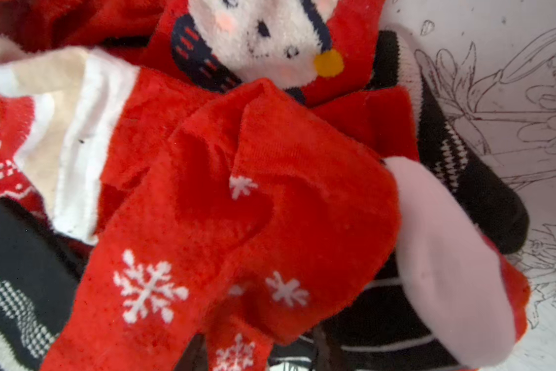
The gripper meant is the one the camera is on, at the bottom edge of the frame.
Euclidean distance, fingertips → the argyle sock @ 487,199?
approx. 0.104 m
